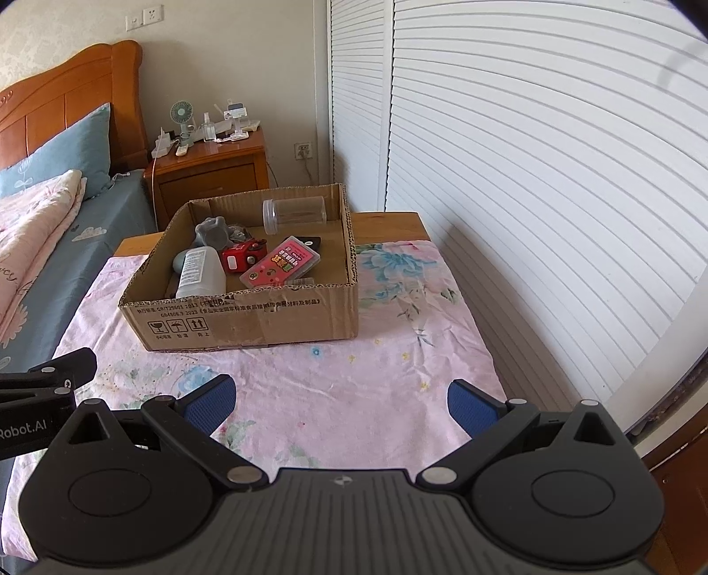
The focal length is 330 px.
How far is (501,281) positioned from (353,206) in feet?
3.170

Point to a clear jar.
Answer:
[294,215]

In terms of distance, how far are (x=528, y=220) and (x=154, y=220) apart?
1.261 metres

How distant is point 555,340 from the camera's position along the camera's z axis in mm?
386

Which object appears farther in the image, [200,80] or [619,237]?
[200,80]

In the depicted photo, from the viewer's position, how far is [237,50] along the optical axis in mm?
1088

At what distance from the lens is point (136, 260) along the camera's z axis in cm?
47.7

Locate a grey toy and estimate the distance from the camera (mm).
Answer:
[213,232], 386 mm

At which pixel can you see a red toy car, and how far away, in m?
[239,259], 0.393 m

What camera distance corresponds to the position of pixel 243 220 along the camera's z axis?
0.498m

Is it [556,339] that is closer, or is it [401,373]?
[401,373]

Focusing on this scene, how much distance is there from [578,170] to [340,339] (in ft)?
1.120

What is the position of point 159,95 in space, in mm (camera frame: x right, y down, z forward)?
(-814, -927, 1089)

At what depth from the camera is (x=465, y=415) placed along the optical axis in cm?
11.7

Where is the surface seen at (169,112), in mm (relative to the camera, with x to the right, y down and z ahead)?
(-780, -861, 1155)

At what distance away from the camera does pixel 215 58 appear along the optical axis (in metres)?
1.081

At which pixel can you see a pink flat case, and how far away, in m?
(281,263), 0.391 m

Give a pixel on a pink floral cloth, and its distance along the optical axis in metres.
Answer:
(363, 376), 0.319 metres

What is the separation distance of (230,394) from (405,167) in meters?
0.733

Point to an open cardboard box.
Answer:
[248,319]

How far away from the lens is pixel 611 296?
0.918 ft

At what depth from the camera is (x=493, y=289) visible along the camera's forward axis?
0.513 metres

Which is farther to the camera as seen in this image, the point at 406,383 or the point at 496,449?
the point at 406,383
